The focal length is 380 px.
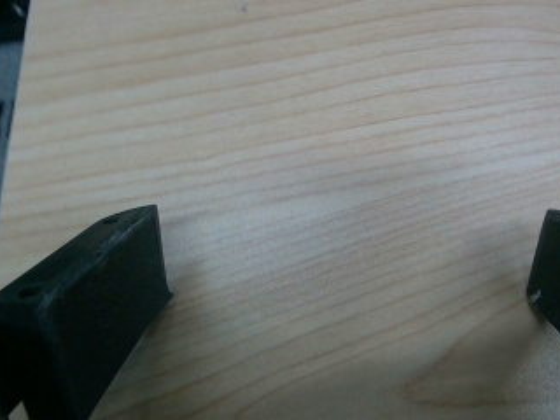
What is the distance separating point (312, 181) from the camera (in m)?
0.11

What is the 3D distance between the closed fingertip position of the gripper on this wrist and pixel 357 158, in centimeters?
2.2

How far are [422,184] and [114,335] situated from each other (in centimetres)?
8.5

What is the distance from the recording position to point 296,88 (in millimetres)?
126

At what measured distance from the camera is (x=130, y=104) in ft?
0.42

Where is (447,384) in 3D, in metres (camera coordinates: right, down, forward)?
(0.038, 0.040, 0.084)

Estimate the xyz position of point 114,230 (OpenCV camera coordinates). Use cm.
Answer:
(-3.2, 0.4, 7.5)

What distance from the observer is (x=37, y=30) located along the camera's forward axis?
0.485 feet

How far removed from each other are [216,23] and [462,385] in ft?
0.46

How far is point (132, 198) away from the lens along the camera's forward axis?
0.11m

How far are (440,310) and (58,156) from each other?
0.12m

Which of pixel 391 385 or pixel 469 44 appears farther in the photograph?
pixel 469 44

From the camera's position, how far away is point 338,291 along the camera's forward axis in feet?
0.31

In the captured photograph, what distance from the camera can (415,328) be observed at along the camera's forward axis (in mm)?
90

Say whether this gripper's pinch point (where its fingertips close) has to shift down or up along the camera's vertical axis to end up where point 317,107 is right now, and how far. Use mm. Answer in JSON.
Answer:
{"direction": "up", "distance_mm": 39}

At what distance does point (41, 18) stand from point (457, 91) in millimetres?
156

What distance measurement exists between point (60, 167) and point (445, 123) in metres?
0.12

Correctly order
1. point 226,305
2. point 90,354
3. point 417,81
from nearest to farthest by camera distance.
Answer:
1. point 90,354
2. point 226,305
3. point 417,81

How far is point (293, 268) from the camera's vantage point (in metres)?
0.10

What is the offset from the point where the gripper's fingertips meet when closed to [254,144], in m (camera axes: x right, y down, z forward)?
(-0.027, -0.027, 0.006)

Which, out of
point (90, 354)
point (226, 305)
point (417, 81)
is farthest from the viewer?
point (417, 81)

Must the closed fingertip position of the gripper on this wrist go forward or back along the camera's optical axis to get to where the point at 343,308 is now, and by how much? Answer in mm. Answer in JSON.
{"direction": "back", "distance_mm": 18}

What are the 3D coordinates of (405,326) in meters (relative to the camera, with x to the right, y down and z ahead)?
(0.031, 0.028, 0.090)

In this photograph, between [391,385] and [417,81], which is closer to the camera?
[391,385]

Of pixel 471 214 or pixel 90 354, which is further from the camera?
pixel 471 214

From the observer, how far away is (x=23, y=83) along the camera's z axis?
13.7cm

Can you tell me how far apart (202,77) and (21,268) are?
78mm
